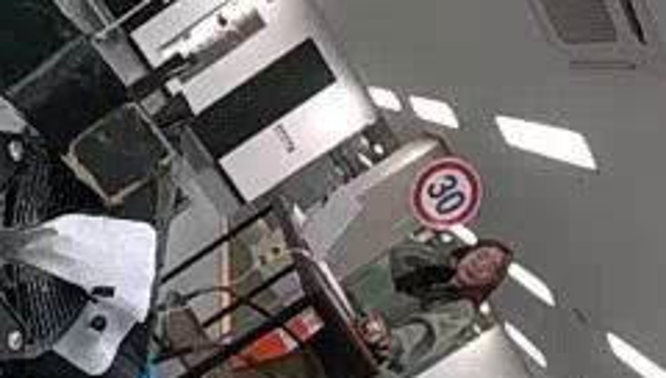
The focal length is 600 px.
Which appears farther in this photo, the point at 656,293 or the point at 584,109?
the point at 656,293

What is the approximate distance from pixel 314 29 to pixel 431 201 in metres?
3.84

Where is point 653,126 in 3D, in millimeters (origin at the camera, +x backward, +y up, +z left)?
(-3207, 306, -1597)

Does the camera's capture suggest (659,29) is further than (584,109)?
No

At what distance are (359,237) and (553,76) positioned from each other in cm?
219.3

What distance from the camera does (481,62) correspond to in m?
4.55

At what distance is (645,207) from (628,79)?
90.1cm

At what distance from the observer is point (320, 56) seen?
7309mm

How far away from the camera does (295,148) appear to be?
24.252 ft

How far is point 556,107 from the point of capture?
395.4 cm

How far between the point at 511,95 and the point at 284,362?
113.26 inches

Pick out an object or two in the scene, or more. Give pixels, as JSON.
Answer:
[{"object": "white label", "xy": [104, 270]}]

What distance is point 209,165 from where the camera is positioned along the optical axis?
7279mm

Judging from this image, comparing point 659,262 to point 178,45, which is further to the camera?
point 178,45

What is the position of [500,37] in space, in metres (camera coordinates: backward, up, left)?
(-4.088, 0.968, -1.067)

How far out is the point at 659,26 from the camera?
2783mm

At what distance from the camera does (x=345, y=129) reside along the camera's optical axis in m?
7.44

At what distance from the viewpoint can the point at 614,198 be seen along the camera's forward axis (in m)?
3.96
